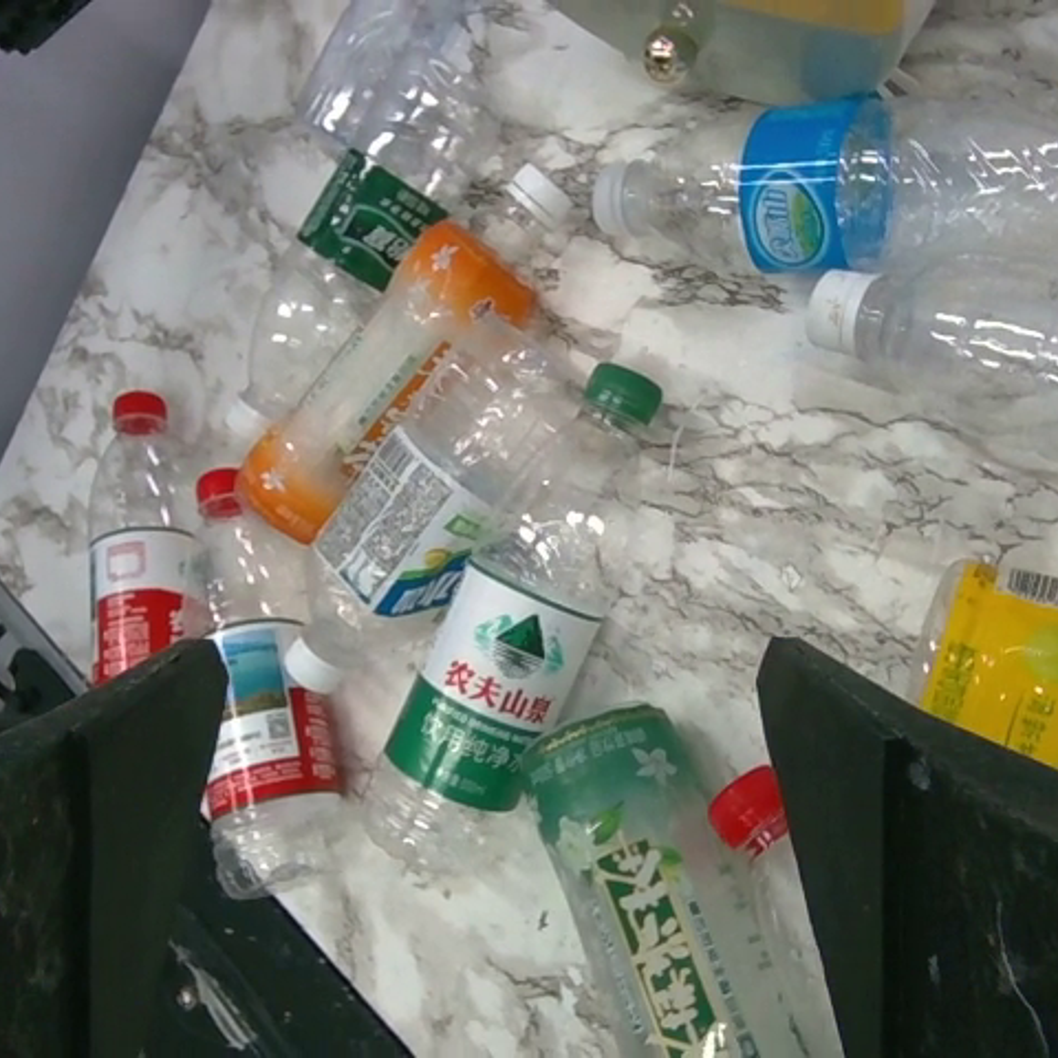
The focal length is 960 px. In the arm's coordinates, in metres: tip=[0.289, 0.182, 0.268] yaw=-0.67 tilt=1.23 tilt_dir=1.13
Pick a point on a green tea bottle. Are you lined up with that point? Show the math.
Green tea bottle: pixel (646, 882)
Spot straight below the gripper: (882, 743)
Error right in the image ≈ -0.072 m
Error up in the image ≈ -0.047 m
Image right, in the arm's axes = (cos(yaw), sin(yaw)) = (cos(-0.67), sin(-0.67)) = (0.784, -0.621)
Image up, in the arm's axes = (-sin(yaw), cos(yaw)) = (0.621, 0.784)
Move = error right × image right + error up × image up = -0.072 × (0.784, -0.621) + (-0.047) × (0.621, 0.784) = (-0.086, 0.008) m
Goal = tip + move = (0.289, 0.182) + (-0.086, 0.008) = (0.203, 0.190) m
Length of the move = √((-0.086)² + 0.008²) = 0.086 m
Lined up (within 0.02 m)? 0.086 ≥ 0.02, so no
